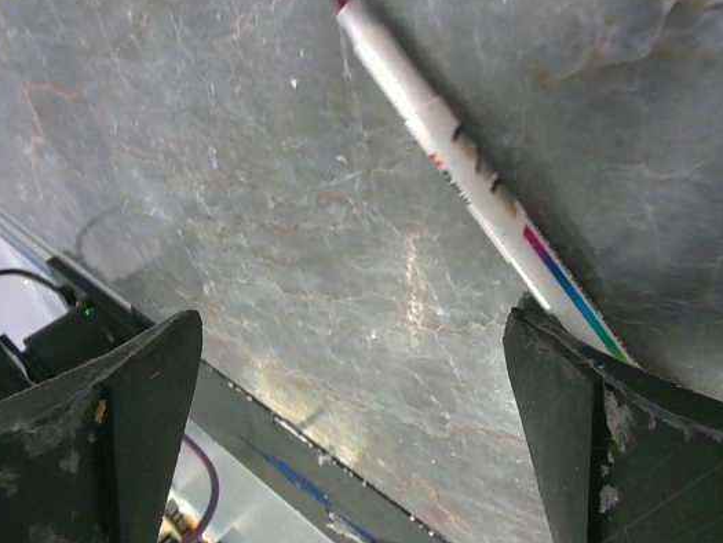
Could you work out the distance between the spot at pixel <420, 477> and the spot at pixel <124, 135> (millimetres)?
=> 213
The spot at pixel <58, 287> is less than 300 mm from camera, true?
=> no
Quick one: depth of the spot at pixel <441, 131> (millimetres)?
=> 124
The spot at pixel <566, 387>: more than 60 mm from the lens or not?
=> yes
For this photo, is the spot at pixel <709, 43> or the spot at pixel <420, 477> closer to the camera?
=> spot at pixel <709, 43>
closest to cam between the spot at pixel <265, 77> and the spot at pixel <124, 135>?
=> spot at pixel <265, 77>
